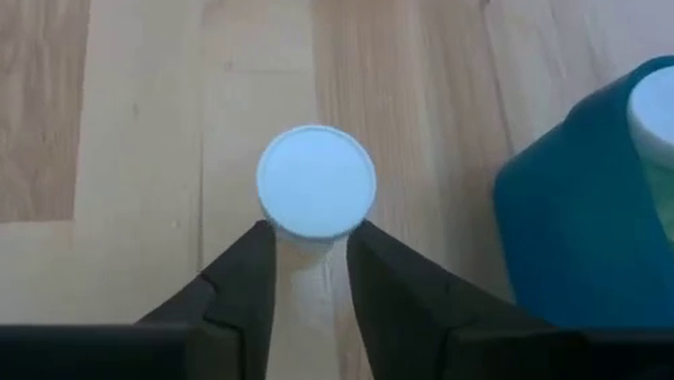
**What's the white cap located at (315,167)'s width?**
Roughly 2.6 centimeters.

